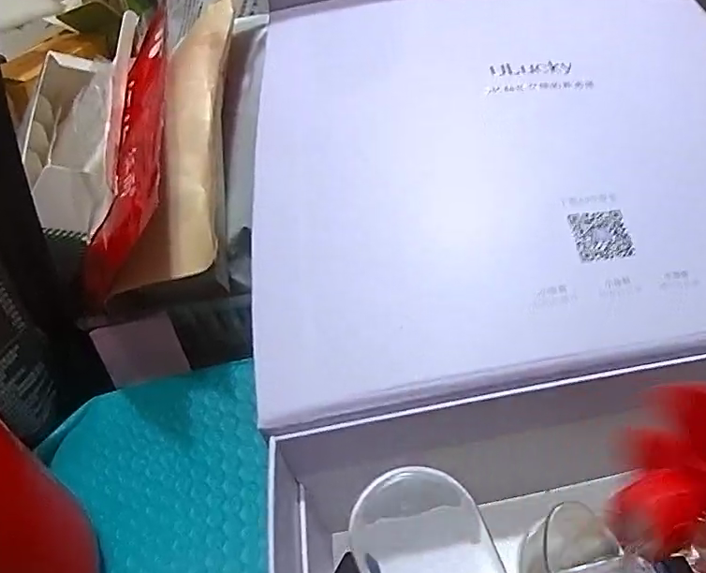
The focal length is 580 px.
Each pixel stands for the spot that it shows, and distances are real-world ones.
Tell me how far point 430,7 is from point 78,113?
6.66 inches

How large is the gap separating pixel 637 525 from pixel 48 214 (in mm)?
251

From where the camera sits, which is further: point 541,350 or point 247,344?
point 247,344

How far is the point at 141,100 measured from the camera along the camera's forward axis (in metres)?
0.236

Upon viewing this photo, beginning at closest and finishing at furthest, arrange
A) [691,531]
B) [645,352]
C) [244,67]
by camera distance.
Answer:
[691,531] → [645,352] → [244,67]

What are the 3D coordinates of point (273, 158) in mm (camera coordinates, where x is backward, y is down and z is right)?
(-212, -48, -31)

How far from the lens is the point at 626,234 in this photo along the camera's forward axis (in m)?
0.170

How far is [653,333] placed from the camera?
0.151m

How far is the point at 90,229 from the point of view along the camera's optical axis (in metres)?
0.235

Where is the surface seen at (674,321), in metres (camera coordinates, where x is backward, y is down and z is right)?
(-0.152, 0.008, 0.095)

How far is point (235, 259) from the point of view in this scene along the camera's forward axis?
246mm

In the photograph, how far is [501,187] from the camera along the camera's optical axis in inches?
7.37

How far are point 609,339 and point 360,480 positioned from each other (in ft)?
0.284

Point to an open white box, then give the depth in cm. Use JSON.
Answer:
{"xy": [287, 532], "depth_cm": 14.4}

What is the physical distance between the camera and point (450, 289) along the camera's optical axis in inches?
6.67

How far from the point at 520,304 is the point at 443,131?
7.7cm

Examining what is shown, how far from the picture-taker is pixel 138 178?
0.707ft

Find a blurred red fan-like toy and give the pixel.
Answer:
[690, 494]

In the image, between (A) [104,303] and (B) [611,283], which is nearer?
(B) [611,283]
